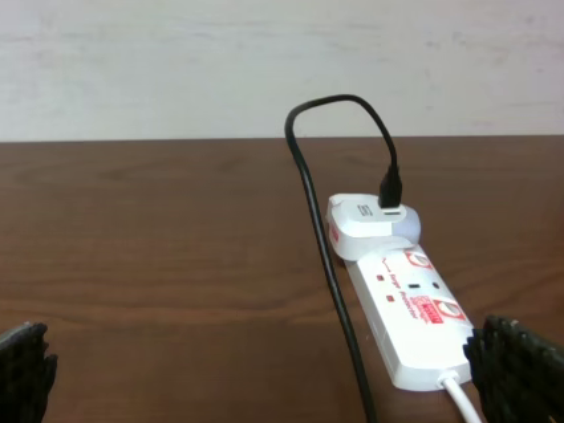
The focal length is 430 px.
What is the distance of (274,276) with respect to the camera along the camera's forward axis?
362mm

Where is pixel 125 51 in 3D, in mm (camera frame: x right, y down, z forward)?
(-200, -205, 531)

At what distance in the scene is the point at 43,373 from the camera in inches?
3.68

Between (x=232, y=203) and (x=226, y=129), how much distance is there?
0.187m

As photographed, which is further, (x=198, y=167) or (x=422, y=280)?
(x=198, y=167)

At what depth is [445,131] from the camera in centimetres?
65.0

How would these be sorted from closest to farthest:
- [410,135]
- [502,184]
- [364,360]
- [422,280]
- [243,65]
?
1. [364,360]
2. [422,280]
3. [502,184]
4. [243,65]
5. [410,135]

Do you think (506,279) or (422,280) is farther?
(506,279)

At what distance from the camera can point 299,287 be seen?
1.155 ft

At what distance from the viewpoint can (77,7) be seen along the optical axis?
49.6cm

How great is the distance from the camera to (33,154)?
0.549 meters

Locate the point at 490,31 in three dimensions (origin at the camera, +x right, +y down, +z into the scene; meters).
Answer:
(0.272, -0.237, 0.579)

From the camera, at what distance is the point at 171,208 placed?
446mm

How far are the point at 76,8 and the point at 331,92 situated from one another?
34.1 centimetres

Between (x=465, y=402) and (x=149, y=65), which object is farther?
(x=149, y=65)

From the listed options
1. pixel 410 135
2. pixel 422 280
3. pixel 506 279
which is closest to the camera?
pixel 422 280

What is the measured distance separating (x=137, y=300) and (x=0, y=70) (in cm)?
39.8

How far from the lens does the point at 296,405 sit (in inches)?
10.38

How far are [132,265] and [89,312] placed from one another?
5.9 centimetres

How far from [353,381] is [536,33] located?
1.785ft

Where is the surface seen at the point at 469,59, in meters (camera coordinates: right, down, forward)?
(0.251, -0.206, 0.596)

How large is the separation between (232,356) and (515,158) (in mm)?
484

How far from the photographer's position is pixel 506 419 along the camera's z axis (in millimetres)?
84
